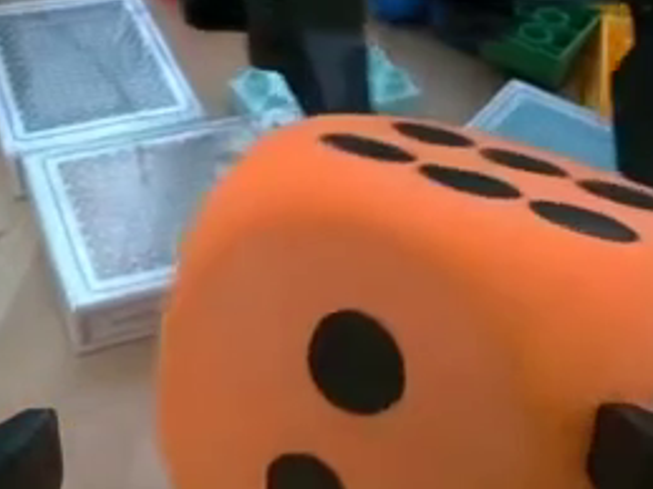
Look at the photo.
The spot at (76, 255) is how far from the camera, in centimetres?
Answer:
Approximately 21.8 centimetres.
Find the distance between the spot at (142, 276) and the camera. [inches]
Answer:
Approximately 8.5 inches.
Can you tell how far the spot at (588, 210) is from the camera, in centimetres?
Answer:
Approximately 11.9 centimetres.
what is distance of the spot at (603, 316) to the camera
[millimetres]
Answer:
Approximately 104 millimetres.
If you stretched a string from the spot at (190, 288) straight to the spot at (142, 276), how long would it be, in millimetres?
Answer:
Approximately 92 millimetres.
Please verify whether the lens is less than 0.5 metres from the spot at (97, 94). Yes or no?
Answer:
Yes.
